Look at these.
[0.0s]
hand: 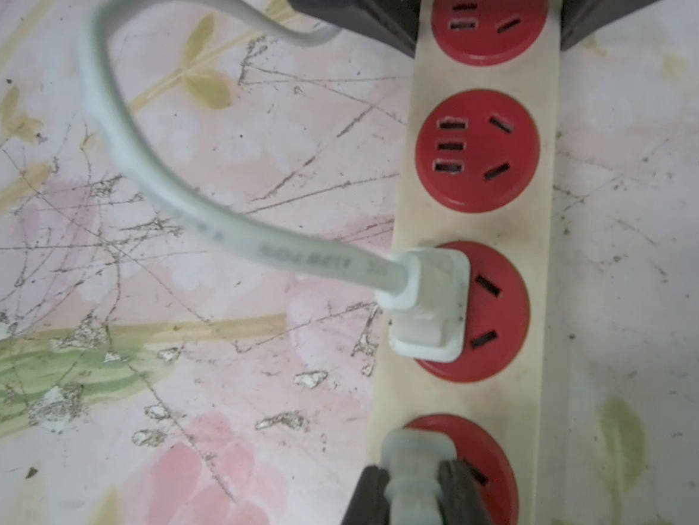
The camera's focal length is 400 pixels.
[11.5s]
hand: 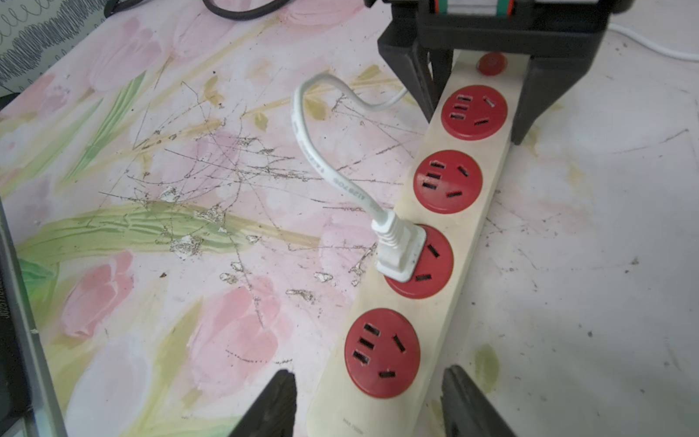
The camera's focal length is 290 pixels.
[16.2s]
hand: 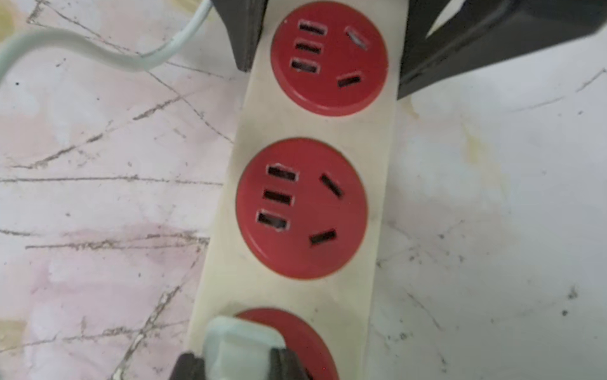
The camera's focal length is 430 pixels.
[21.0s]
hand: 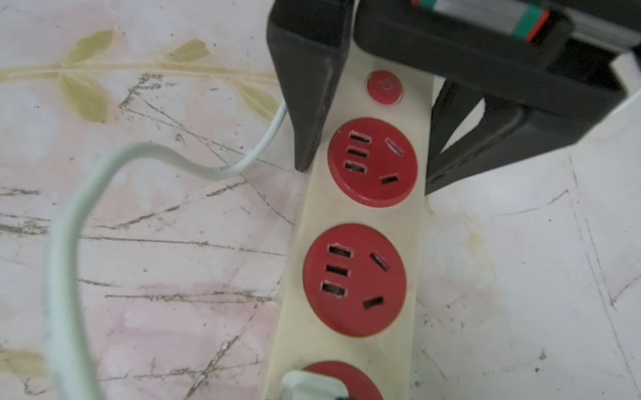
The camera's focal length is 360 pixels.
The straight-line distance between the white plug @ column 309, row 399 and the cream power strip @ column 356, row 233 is 6 cm.
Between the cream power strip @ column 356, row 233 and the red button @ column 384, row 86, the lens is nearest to the cream power strip.
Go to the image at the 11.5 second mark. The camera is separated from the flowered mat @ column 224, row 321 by 21 cm.
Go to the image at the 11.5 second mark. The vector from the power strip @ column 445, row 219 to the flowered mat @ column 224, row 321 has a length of 16 cm.
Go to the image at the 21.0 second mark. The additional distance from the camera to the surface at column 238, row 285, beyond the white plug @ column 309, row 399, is 6 cm.
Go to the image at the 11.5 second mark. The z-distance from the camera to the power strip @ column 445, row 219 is 16 cm.
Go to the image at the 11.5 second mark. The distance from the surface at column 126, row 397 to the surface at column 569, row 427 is 27 cm.
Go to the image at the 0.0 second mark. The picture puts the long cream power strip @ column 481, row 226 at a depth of 12 cm.
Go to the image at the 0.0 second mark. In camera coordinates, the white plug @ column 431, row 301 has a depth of 10 cm.
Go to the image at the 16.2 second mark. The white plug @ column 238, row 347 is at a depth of 10 cm.
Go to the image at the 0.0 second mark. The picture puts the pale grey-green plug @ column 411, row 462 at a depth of 9 cm.
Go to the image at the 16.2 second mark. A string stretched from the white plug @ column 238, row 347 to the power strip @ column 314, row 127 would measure 6 cm.
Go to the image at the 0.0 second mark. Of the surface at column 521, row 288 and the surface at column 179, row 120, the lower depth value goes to the surface at column 521, row 288.
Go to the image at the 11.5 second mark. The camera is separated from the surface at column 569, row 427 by 14 cm.
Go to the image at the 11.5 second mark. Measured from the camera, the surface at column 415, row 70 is 16 cm away.
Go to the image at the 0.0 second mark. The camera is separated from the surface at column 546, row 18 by 12 cm.
